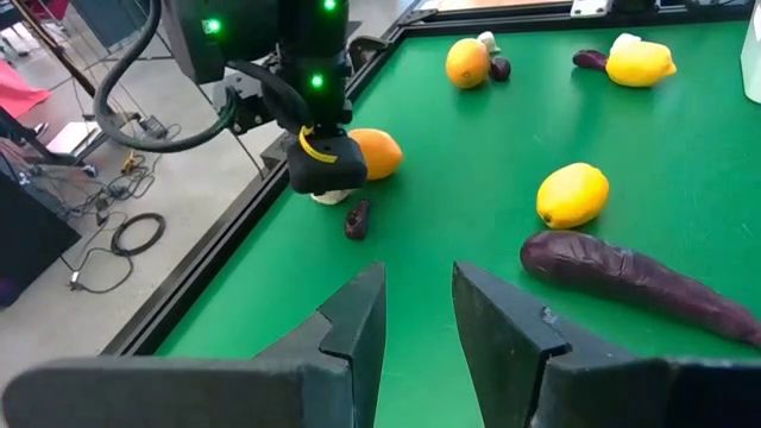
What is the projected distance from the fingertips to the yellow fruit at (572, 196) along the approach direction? The forward distance from the fingertips along the gripper's pointing direction to the yellow fruit at (572, 196) is 0.211 m.
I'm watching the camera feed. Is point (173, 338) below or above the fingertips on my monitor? Point (173, 338) appears below the fingertips in the image.
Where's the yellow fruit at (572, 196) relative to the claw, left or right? Aligning the TCP with the yellow fruit at (572, 196) requires a shift to the right.
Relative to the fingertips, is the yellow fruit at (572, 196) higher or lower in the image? The yellow fruit at (572, 196) is higher in the image.
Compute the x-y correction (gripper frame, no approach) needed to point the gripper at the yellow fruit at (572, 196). To center the yellow fruit at (572, 196) on the tool axis, the gripper moves 0.146 m right and 0.037 m down.
